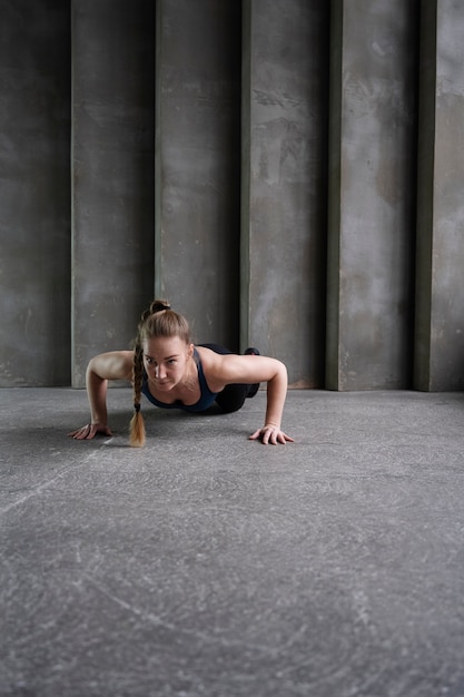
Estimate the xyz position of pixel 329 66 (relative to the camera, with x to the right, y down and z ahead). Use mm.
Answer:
(1262, -3634, 6523)

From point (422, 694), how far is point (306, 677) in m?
0.24

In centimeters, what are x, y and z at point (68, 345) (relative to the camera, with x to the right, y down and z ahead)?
(-222, -4, 687)

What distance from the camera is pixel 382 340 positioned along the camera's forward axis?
650cm

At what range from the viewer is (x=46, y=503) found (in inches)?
85.3

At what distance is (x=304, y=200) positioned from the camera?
258 inches

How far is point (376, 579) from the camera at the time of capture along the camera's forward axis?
1508mm

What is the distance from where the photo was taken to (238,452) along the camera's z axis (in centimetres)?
315

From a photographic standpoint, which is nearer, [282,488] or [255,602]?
[255,602]

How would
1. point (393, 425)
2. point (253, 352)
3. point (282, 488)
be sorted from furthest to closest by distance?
point (253, 352), point (393, 425), point (282, 488)

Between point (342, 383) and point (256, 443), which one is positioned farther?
point (342, 383)

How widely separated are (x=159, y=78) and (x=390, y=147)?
3.06m

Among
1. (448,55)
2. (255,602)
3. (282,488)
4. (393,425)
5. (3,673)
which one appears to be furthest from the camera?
(448,55)

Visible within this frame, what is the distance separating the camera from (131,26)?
662 centimetres

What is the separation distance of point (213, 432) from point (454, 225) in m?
4.35

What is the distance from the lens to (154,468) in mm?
2789

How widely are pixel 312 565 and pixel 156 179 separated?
5860 mm

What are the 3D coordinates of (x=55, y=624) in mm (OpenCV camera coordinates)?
(-442, 688, 1265)

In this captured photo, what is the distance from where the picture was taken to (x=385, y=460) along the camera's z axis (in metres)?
2.97

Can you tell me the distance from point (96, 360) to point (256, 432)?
1.23 m

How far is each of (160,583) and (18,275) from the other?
6.08 meters

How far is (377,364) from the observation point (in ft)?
21.4

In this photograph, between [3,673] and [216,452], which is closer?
[3,673]
